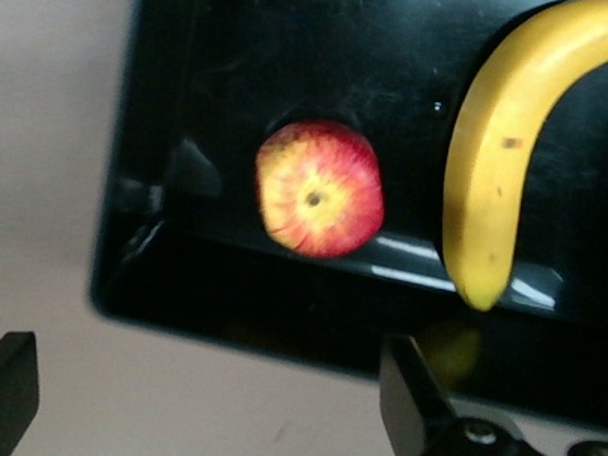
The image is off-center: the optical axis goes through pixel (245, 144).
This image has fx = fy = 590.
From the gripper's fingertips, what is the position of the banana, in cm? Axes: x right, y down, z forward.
17.6, -11.8, 12.5
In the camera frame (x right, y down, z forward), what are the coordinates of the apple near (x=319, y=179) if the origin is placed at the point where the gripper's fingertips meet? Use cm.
4.7, -4.5, 12.5
